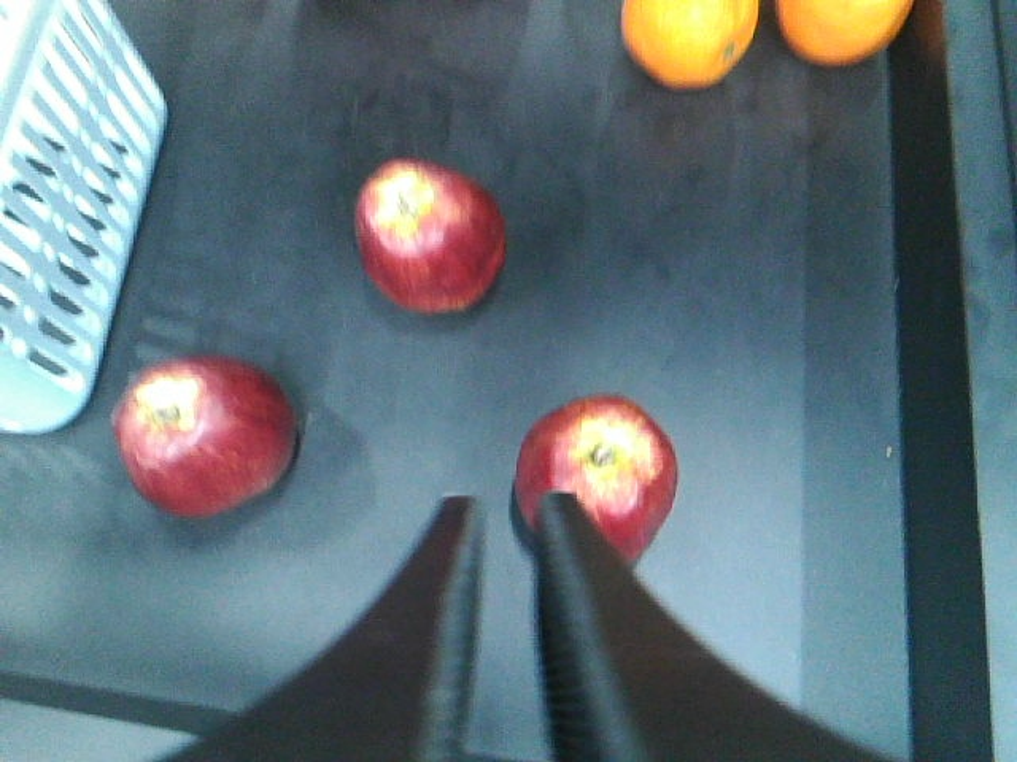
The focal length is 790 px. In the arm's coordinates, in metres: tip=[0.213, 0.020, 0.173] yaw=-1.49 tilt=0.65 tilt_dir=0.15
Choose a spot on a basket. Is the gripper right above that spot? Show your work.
Basket: at (83, 107)
Where the gripper would land: (531, 576)
Error right in the picture ≈ -0.217 m
Error up in the picture ≈ 0.217 m
Picture right, in the arm's axes = (cos(yaw), sin(yaw)) = (cos(-1.49), sin(-1.49)) = (0.081, -0.997)
Picture up, in the arm's axes = (-sin(yaw), cos(yaw)) = (0.997, 0.081)
Move = error right × picture right + error up × picture up = -0.217 × (0.081, -0.997) + 0.217 × (0.997, 0.081) = (0.199, 0.234) m
New position = tip + move = (0.213, 0.020) + (0.199, 0.234) = (0.412, 0.254) m
Distance to move = √(0.199² + 0.234²) = 0.307 m
Lined up (within 0.02 m)? 0.307 ≥ 0.02, so no
